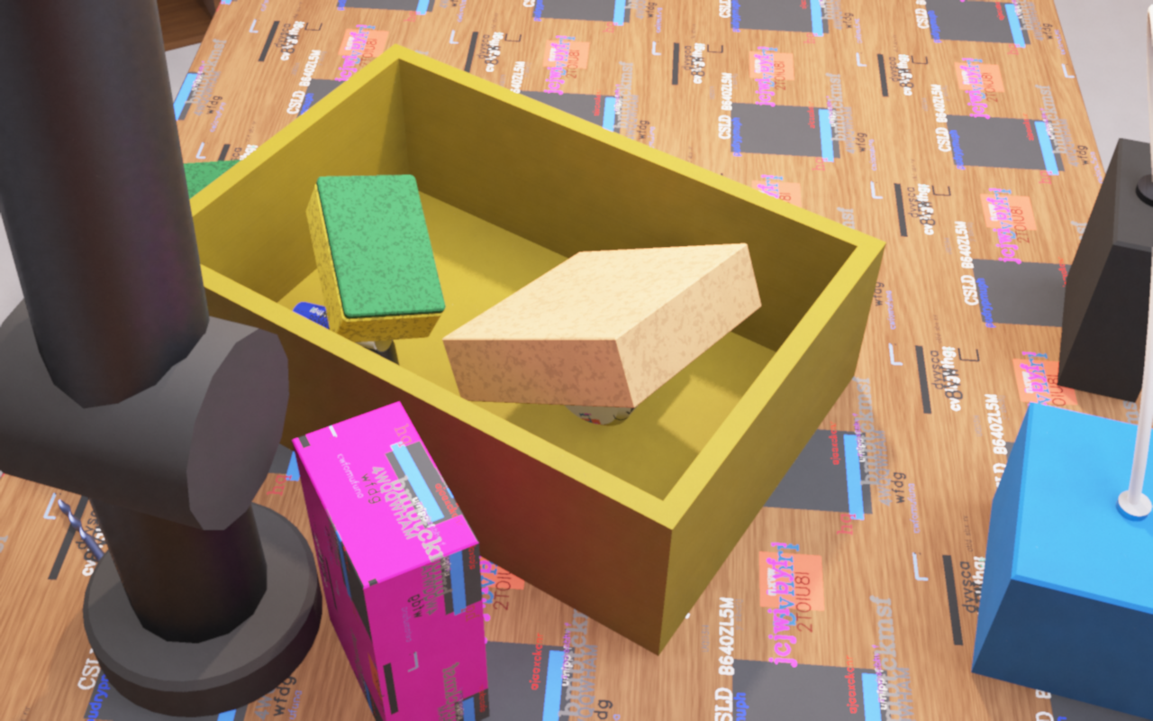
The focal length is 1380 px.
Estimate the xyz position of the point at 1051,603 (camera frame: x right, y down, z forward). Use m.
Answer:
(0.245, 0.125, 0.709)

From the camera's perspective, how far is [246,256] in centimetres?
91.3

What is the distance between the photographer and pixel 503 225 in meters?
1.019

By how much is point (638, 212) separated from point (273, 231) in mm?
246

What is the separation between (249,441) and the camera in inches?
25.80

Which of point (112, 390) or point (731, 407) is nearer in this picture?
point (112, 390)

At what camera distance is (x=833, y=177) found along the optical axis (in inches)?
42.27

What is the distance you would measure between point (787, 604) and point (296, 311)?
1.201ft

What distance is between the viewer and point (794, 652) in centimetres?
78.1

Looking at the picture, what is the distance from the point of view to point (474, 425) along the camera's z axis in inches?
28.99

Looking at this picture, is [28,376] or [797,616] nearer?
[28,376]

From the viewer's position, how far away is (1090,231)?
3.060 feet

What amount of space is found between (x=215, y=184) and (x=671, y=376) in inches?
12.81

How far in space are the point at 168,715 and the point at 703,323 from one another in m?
0.363

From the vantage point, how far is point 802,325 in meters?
0.792

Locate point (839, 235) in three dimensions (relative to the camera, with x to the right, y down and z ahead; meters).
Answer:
(0.161, -0.077, 0.846)

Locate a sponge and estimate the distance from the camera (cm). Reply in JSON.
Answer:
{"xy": [374, 258], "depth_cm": 84.5}

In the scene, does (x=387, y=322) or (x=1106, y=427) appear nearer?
(x=1106, y=427)
